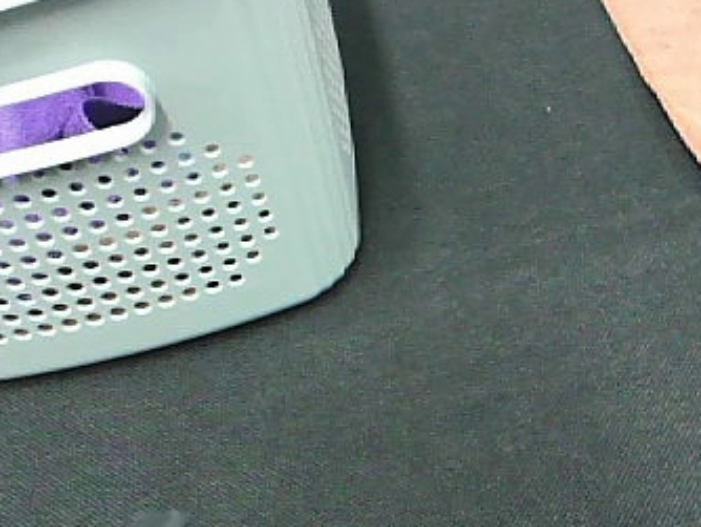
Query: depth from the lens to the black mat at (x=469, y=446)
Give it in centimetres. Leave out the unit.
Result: 41.9
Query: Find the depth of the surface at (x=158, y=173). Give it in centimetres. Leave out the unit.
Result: 40.2
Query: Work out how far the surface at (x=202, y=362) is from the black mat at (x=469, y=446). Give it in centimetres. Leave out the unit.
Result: 13.2
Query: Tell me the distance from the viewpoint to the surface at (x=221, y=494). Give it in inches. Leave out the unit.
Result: 16.8
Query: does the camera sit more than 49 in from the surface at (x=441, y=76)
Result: no
